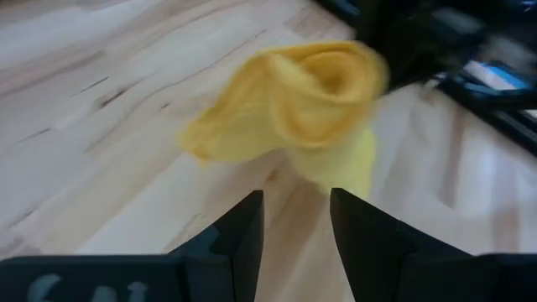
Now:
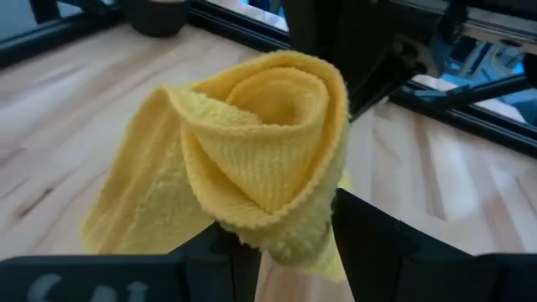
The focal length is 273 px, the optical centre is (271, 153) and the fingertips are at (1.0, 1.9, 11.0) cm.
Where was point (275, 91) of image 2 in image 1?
[332, 67]
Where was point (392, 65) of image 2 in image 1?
[426, 60]
